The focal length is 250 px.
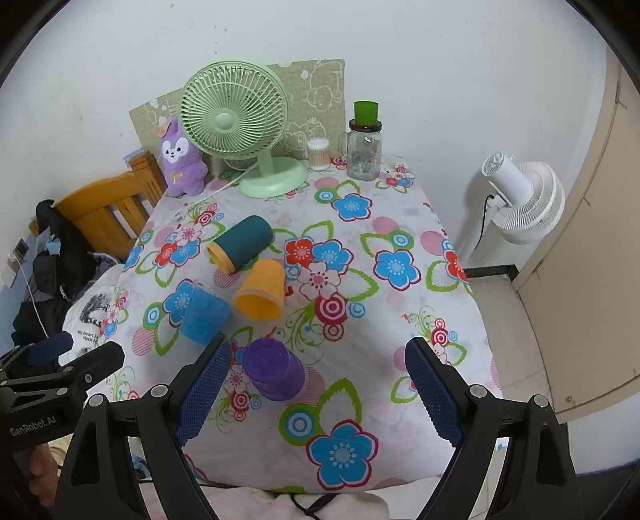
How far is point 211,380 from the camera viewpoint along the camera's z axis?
0.295 feet

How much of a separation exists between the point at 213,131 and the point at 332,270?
335mm

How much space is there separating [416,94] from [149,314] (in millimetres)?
797

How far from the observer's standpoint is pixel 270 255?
43.3 cm

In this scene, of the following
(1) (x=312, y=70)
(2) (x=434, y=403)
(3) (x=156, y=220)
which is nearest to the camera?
(2) (x=434, y=403)

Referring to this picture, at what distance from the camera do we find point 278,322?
1.159 ft

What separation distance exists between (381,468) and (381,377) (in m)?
0.123

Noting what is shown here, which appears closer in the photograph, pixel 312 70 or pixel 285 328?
pixel 285 328

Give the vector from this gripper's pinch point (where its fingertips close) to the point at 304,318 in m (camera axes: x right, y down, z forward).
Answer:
(-0.021, 0.028, 0.225)

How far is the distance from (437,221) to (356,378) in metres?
0.352

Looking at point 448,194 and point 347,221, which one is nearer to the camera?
point 347,221

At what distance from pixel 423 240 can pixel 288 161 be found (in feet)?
1.289

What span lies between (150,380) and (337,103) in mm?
715

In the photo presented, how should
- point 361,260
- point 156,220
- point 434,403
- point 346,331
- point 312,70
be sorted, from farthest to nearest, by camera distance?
point 156,220 > point 312,70 > point 361,260 > point 346,331 > point 434,403

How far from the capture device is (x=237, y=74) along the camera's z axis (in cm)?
28.4

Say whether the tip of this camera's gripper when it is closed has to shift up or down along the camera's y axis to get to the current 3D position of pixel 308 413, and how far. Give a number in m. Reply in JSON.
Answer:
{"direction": "down", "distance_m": 0.139}

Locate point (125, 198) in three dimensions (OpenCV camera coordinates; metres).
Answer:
(-0.646, -0.253, 0.612)

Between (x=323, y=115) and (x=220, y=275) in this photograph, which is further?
(x=323, y=115)

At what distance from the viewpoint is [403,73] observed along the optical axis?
438 millimetres

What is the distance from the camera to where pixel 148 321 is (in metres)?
0.365

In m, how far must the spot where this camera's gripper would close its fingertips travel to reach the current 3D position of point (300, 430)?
0.205

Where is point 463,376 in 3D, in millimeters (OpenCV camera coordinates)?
(202, 142, 277)

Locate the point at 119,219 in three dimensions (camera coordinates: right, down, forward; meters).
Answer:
(-0.773, -0.210, 0.712)

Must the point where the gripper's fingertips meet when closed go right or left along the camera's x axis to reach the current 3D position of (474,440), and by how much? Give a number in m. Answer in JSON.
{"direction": "right", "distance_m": 0.044}

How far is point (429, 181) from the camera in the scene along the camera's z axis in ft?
2.325

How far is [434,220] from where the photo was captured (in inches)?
18.14

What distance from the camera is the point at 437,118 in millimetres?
533
